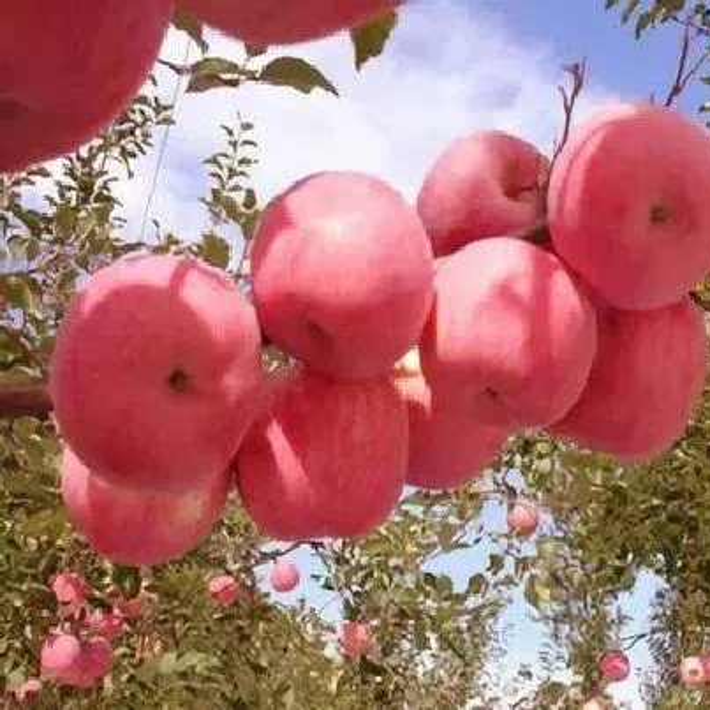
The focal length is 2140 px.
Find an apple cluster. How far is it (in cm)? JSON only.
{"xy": [451, 323], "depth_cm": 82.2}
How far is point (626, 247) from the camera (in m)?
0.805
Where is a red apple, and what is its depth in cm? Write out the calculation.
Pixel: (157, 372)
Edges: (147, 488), (168, 256)
Span in the image = √((168 − 147)² + (488 − 256)²) = 233 px
Real span ≈ 8.6 cm
Distance = focal length × real span / span in the image = 2140 × 8.6 / 233 = 79.0 cm
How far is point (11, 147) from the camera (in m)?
0.564
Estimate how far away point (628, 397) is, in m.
0.834
